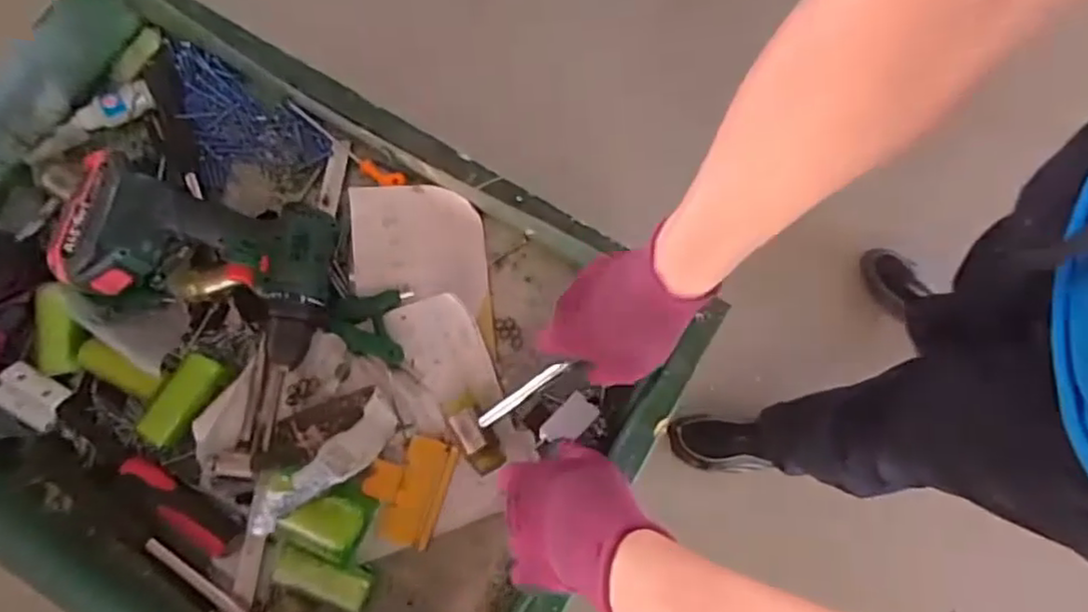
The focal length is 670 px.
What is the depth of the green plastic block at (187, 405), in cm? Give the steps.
Opposite edges: (214, 359), (148, 444)
Actual span ≈ 9.9 cm
Span in the image = √((214 - 148)² + (444 - 359)²) = 108 px
Distance = focal length · actual span / span in the image = 670 · 9.9 / 108 = 61.4 cm
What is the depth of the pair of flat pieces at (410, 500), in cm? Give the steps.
Opposite edges: (427, 436), (390, 543)
Actual span ≈ 10.3 cm
Span in the image = √((427 - 390)² + (543 - 436)²) = 113 px
Distance = focal length · actual span / span in the image = 670 · 10.3 / 113 = 61.1 cm
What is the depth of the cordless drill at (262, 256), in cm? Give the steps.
Opposite edges: (63, 203), (329, 299)
Actual span ≈ 26.0 cm
Span in the image = √((329 - 63)² + (299 - 203)²) = 283 px
Distance = focal length · actual span / span in the image = 670 · 26.0 / 283 = 61.6 cm
